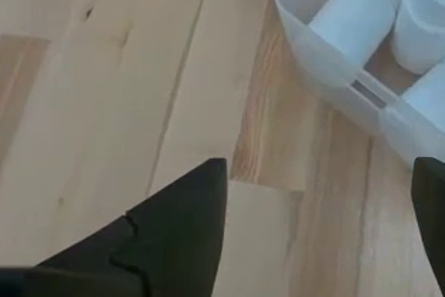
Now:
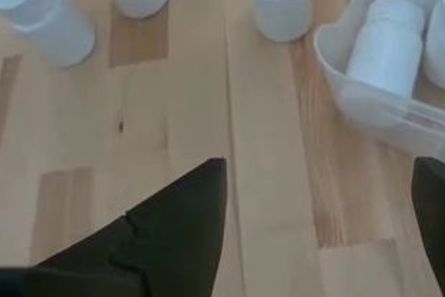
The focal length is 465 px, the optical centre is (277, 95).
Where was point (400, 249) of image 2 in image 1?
[303, 202]
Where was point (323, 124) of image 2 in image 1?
[275, 67]
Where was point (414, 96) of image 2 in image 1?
[367, 65]
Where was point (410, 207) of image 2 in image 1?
[327, 168]
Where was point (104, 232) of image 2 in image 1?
on the gripper
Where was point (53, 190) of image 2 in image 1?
[8, 52]
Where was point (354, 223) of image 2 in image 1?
[270, 166]
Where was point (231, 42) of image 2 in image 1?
out of view
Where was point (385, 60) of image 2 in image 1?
[348, 19]
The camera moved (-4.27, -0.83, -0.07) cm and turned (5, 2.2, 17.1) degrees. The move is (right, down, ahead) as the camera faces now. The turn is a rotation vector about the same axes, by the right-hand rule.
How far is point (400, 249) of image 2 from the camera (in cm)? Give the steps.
In image 1: (303, 202)
Lens distortion: small
Corrected for the turn = (303, 202) rotated by (-5, -2.2, -17.1) degrees = (323, 235)
Parallax in x = 323 − 400 = -77 px
Pixels from centre = 323 − 277 = 46 px
Depth = (focal length × move right − pixels from centre × move ahead) / parallax = (465 × (-4.27) − 46 × (-0.07)) / (-77) = (-1985.55 − (-3.22)) / (-77) = -1982.33 / (-77) = 25.7 cm
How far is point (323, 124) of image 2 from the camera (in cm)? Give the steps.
In image 1: (275, 67)
Lens distortion: small
Corrected for the turn = (275, 67) rotated by (-5, -2.2, -17.1) degrees = (255, 111)
Parallax in x = 255 − 323 = -68 px
Pixels from centre = 255 − 277 = -22 px
Depth = (focal length × move right − pixels from centre × move ahead) / parallax = (465 × (-4.27) − (-22) × (-0.07)) / (-68) = (-1985.55 − 1.54) / (-68) = -1987.09 / (-68) = 29.2 cm
